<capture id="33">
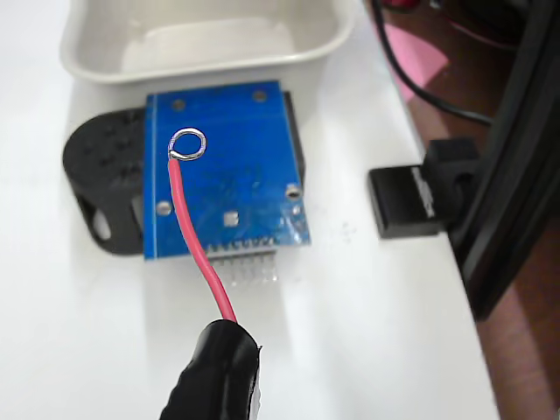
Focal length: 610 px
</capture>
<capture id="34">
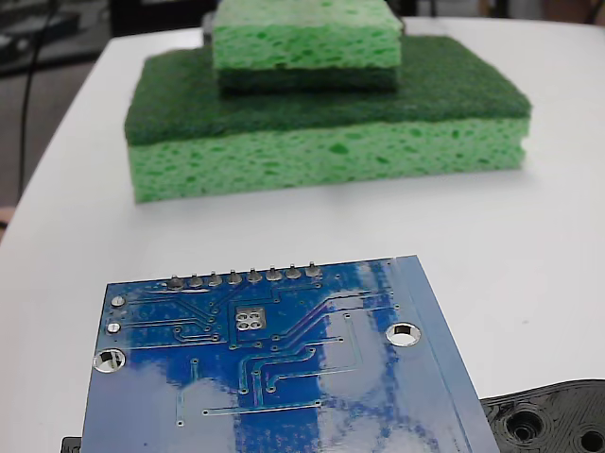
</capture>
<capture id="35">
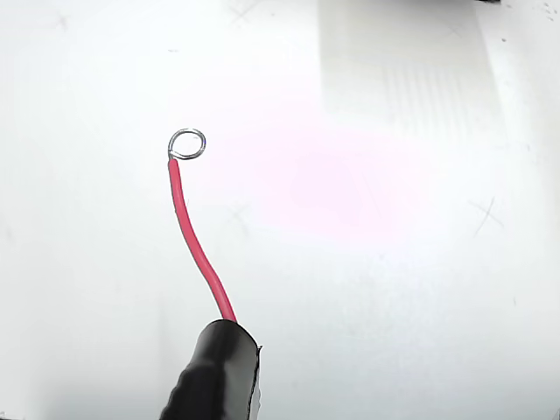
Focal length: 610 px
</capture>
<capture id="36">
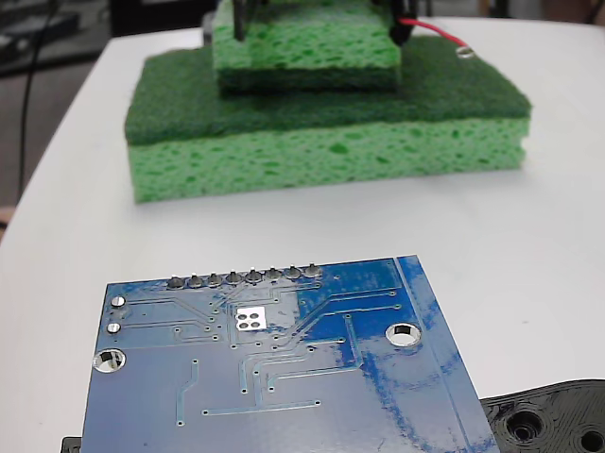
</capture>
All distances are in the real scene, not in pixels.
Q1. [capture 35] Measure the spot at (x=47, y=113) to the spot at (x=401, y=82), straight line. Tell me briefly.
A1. Roughly 17.9 centimeters.

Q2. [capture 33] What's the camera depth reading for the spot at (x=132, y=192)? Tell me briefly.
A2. Estimated at 34.6 centimeters.

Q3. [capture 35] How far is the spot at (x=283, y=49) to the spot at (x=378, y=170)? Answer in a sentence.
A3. They're about 8.2 centimeters apart.

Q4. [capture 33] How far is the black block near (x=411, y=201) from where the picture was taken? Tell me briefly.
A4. Maybe 41.2 centimeters.

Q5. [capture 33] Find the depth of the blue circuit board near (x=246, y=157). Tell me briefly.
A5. Roughly 34.4 centimeters.

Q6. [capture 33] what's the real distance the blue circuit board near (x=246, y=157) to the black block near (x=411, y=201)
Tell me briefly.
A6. Around 13.0 centimeters, point to point.

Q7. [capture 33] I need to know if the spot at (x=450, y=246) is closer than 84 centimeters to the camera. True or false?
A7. True.

